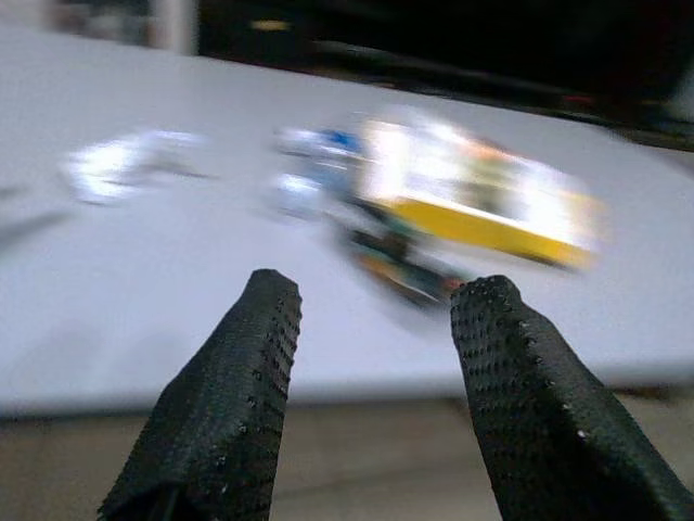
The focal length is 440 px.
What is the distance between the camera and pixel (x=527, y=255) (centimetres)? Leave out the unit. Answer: 37.7
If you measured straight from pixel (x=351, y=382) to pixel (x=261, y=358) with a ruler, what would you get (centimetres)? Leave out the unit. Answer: 16.4
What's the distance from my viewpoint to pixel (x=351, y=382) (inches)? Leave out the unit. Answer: 8.8
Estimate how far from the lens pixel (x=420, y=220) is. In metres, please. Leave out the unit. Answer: 0.374
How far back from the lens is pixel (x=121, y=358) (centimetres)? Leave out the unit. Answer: 20.8
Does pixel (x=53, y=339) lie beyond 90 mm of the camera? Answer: yes
